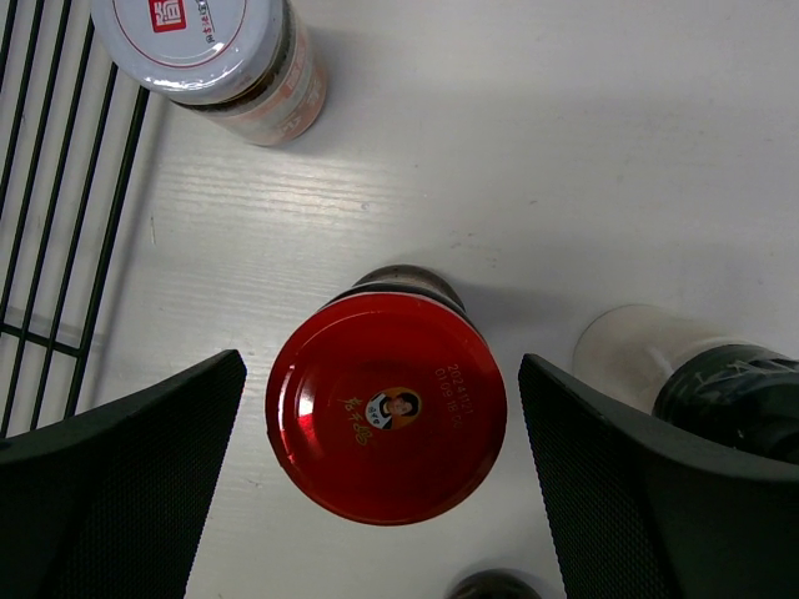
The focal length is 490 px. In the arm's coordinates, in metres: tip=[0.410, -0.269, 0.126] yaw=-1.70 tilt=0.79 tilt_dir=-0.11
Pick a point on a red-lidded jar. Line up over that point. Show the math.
Red-lidded jar: at (387, 406)
Spot straight below the gripper: (378, 360)
Offset right in the picture ≈ 0.004 m
Offset up in the picture ≈ -0.008 m
Picture right, in the arm's axes = (cos(yaw), sin(yaw)) = (cos(-1.70), sin(-1.70)) = (-0.129, -0.992)
Picture up, in the arm's axes = (-sin(yaw), cos(yaw)) = (0.992, -0.129)
Move = offset right × picture right + offset up × picture up = 0.004 × (-0.129, -0.992) + (-0.008) × (0.992, -0.129) = (-0.008, -0.003) m
Target = tip + move = (0.410, -0.269) + (-0.008, -0.003) = (0.402, -0.272) m
Length of the move = √((-0.008)² + (-0.003)²) = 0.009 m
Lined up before moving (within 0.02 m)? 0.009 < 0.02, so yes
